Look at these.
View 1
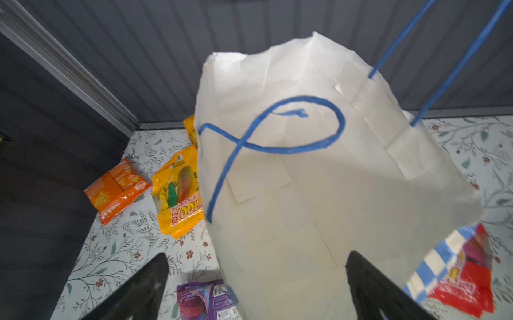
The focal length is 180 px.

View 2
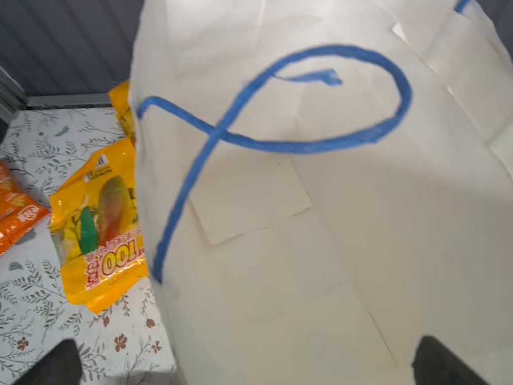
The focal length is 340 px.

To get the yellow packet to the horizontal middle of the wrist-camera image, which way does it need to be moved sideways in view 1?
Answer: right
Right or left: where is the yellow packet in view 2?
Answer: left
